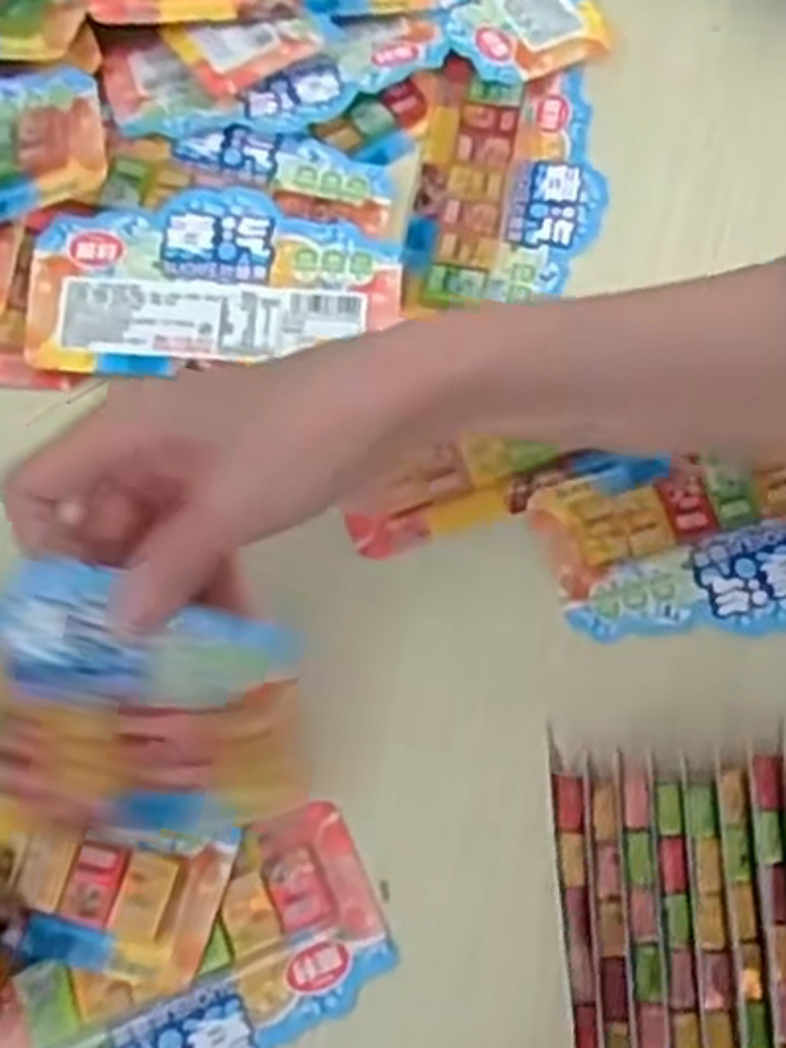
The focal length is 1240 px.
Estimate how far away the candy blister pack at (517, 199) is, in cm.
51.9
